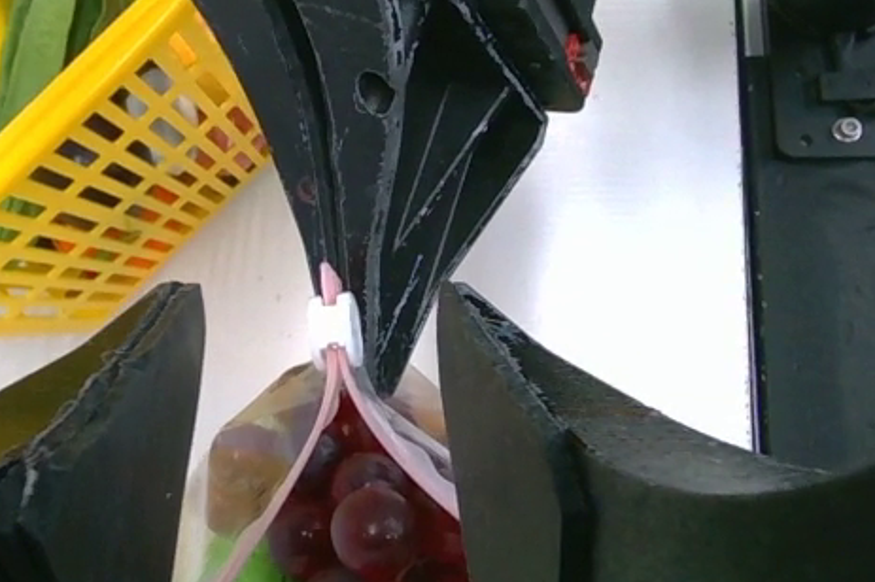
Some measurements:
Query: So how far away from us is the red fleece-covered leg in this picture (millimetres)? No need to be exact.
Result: Not visible
